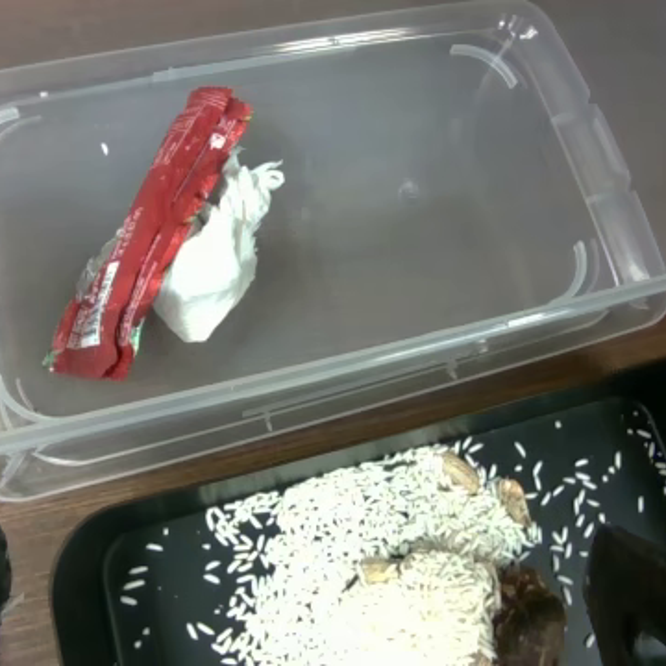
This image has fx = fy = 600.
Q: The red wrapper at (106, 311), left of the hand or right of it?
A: left
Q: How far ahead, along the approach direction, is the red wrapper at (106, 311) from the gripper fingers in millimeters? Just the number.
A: 120
